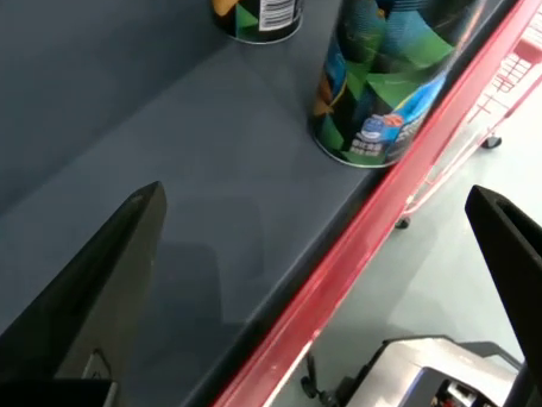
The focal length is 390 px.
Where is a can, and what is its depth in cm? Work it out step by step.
Location: (259, 18)
Edge pixels: (214, 19), (301, 19)
Size in the image = 301 - 214 = 87 px
Physical size: about 6.2 cm
Distance from the camera = focal length * physical size / size in the image = 390 * 6.2 / 87 = 27.8 cm
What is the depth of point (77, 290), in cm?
8.3
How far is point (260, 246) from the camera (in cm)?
21.2
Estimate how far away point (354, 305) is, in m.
1.166
